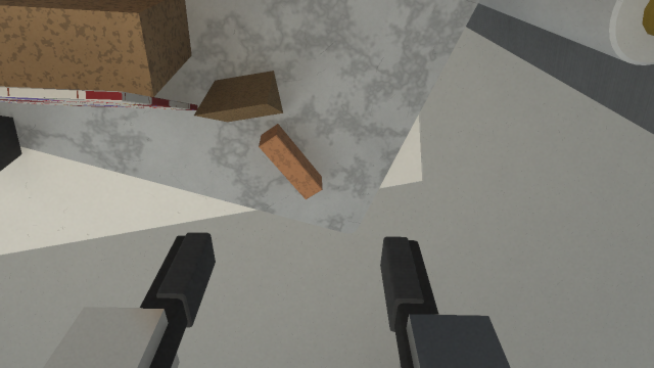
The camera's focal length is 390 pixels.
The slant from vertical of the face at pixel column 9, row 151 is 0 degrees.
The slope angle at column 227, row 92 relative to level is 90 degrees.
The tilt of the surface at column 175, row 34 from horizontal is 90 degrees.
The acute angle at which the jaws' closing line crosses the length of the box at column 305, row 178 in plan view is 55 degrees.
